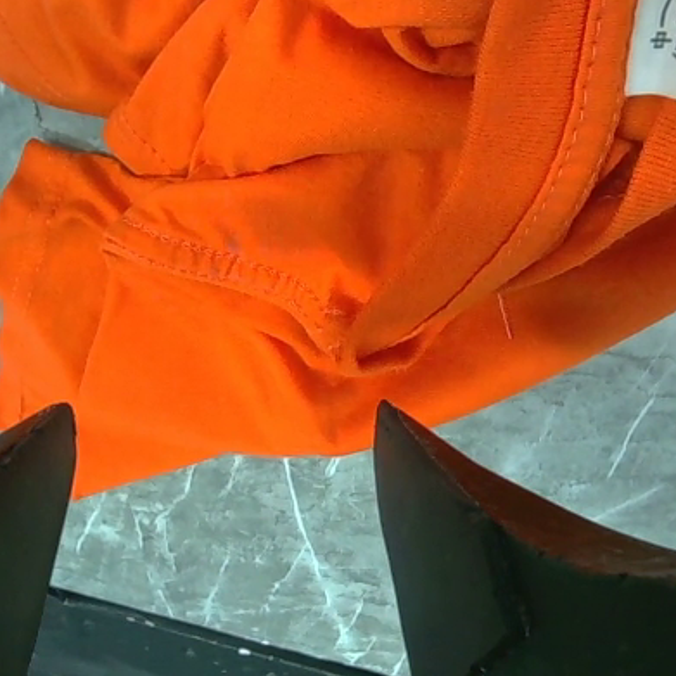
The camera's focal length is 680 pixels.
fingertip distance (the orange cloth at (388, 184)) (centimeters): 7
